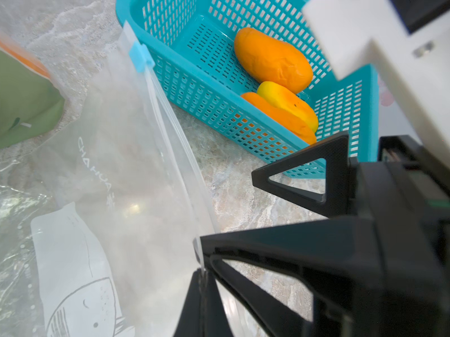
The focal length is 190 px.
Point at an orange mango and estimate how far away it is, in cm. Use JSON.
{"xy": [268, 57], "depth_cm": 32.3}
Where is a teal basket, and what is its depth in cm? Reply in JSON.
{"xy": [186, 31], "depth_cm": 33.1}
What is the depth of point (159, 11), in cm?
23.3
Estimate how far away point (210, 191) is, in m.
0.266
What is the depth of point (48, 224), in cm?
19.8
